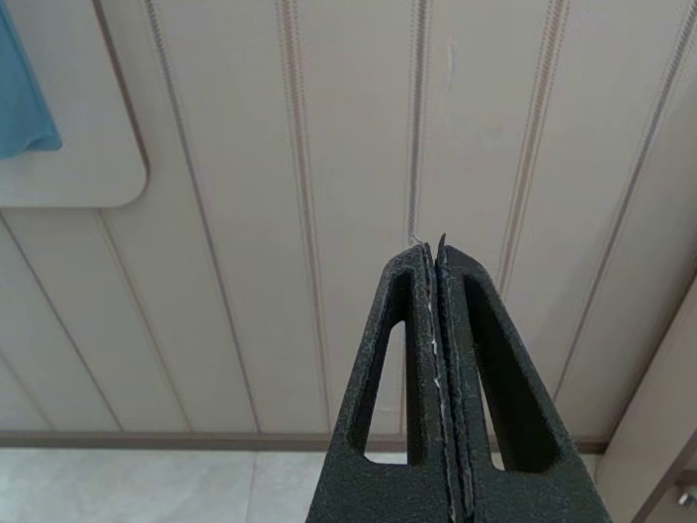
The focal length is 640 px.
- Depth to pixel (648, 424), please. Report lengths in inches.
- 35.3 in.
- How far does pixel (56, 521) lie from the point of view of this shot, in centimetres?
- 106.9 cm.
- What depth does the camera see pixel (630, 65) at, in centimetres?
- 61.5 cm.
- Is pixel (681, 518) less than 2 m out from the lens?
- Yes.
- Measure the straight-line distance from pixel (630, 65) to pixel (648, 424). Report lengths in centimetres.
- 52.7 cm.
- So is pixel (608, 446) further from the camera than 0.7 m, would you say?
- Yes.
